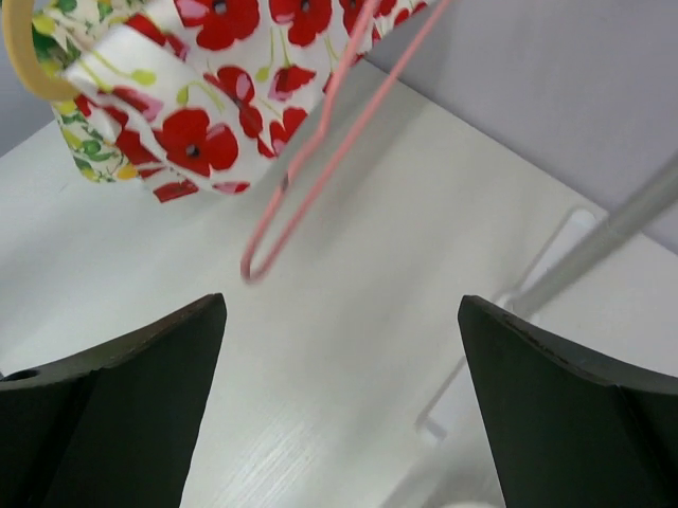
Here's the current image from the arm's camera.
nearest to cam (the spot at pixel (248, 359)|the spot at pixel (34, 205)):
the spot at pixel (248, 359)
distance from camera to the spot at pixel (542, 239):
57.0 cm
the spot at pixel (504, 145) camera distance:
63.4 cm
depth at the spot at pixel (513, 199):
59.8 cm
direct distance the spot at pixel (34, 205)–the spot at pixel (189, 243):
26.6 cm
